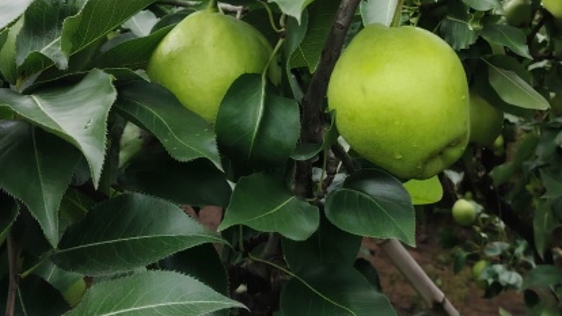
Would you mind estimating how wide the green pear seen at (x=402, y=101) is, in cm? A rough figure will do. I'd put it at 8 cm.
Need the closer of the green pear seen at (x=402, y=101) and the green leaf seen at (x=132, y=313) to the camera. The green leaf is the nearer one.
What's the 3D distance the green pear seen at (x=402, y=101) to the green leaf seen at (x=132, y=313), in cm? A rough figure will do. They're about 19 cm apart.
